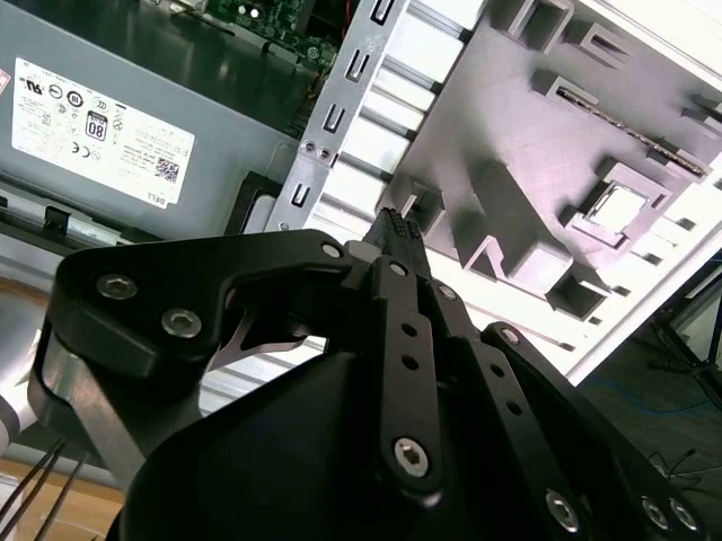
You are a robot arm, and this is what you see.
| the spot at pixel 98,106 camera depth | 19.5 cm |
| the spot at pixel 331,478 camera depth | 6.4 cm |
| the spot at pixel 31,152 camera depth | 20.7 cm |
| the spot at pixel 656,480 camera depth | 8.4 cm |
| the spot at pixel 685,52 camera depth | 31.0 cm |
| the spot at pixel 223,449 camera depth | 6.1 cm |
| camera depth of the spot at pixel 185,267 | 8.9 cm |
